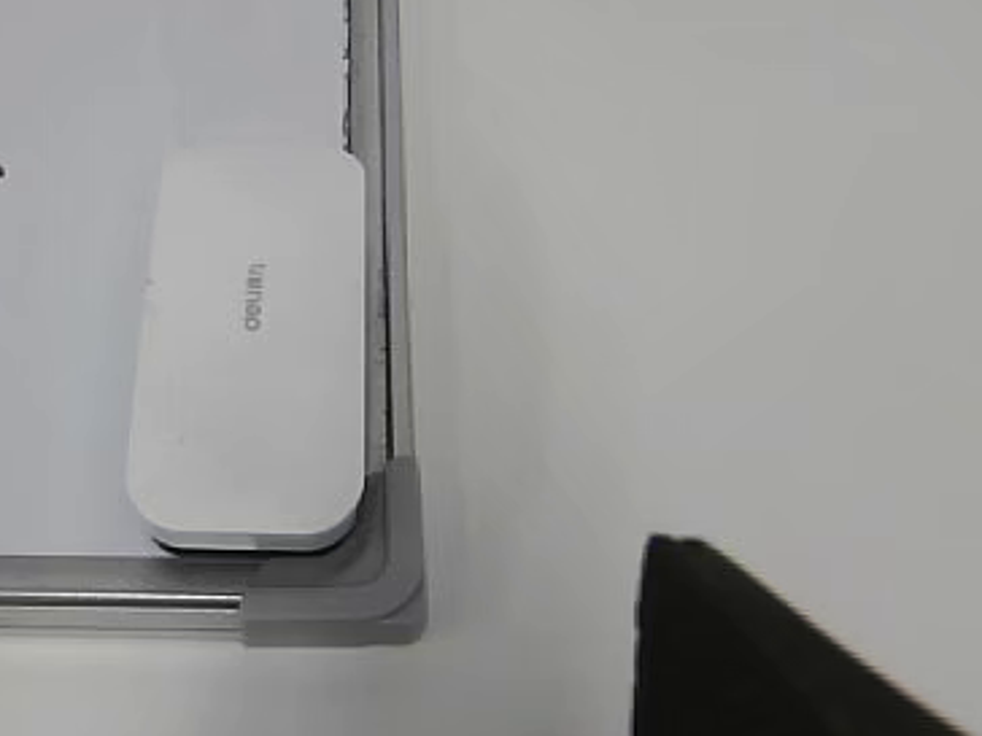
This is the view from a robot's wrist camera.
| side offset the eraser at (252, 346) | 0.5 centimeters left |
| measured depth of the eraser at (252, 346) | 35.3 centimeters |
